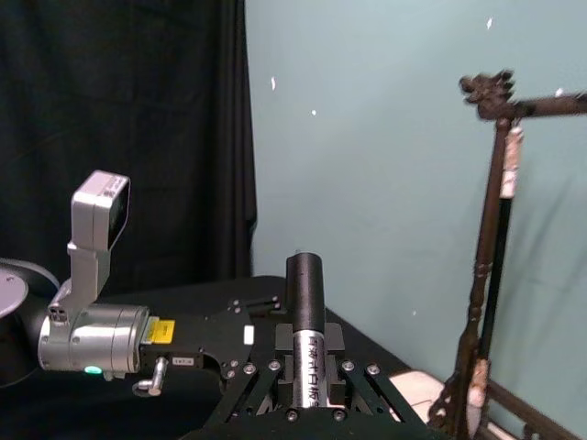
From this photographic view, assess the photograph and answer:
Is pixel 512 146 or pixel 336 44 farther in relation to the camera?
pixel 336 44

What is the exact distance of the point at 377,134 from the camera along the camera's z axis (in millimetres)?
569

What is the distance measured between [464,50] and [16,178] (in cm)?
84.3

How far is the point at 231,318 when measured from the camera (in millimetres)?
352

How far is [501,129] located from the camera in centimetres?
27.6

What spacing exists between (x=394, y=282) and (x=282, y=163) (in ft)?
1.370

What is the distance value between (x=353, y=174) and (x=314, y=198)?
5.25 inches

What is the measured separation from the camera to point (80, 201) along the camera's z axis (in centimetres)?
24.3

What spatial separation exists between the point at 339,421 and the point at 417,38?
0.519 metres

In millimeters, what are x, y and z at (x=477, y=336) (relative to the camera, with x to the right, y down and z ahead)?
(161, 101, 310)

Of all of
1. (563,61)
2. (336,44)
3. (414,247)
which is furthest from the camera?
(336,44)

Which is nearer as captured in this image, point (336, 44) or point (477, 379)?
point (477, 379)

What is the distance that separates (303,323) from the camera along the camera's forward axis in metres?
0.156

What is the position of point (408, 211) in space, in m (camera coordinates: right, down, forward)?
(0.171, -0.013, 0.525)

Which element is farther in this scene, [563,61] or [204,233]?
[204,233]

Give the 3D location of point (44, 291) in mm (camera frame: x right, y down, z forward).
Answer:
(-231, 66, 335)

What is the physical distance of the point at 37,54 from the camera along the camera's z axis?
0.722m

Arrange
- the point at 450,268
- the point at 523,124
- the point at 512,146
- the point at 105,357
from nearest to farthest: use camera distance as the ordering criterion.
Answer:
1. the point at 512,146
2. the point at 105,357
3. the point at 523,124
4. the point at 450,268

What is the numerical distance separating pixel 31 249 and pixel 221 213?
1.397ft

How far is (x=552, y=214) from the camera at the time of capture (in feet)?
1.178

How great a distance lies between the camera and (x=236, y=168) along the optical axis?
94.0cm

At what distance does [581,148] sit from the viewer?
1.108 feet

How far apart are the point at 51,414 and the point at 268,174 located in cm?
65.7
